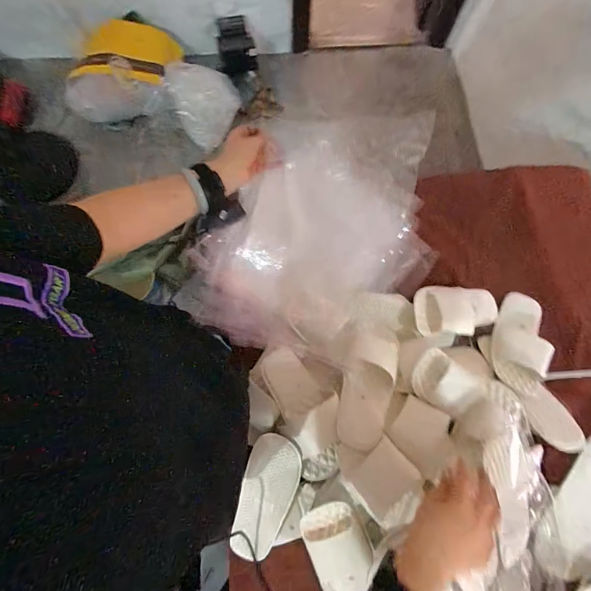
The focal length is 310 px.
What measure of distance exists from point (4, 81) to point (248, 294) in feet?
6.706

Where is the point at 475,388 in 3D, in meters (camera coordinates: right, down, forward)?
(0.323, 0.168, 0.551)

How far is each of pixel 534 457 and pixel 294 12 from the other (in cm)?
218.6

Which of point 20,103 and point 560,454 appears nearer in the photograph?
point 560,454

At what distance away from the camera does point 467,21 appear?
5.577 ft

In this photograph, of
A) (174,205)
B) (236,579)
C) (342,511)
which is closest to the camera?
(174,205)

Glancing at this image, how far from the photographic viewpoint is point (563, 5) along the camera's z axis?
4.228 feet

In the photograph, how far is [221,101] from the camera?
56.50 inches

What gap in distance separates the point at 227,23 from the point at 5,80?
1192 millimetres

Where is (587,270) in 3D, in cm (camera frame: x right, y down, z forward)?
(70.9, -6.2, 74.5)

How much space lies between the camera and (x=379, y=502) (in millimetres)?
505

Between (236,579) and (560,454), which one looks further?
(560,454)

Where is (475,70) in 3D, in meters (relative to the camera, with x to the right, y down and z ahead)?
(0.990, -1.240, 1.687)

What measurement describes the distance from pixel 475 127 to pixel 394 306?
1.644 metres

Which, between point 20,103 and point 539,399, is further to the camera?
point 20,103

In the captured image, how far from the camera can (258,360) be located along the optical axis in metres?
0.667

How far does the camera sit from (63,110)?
1623mm

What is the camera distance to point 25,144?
5.676 feet

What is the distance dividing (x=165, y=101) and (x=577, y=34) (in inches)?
70.90

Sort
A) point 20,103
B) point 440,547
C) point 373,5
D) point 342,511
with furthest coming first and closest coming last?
point 373,5 > point 20,103 > point 342,511 > point 440,547

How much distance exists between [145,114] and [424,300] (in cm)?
166.0

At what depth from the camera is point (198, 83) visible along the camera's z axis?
4.596ft

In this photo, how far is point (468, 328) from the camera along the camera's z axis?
2.074 feet
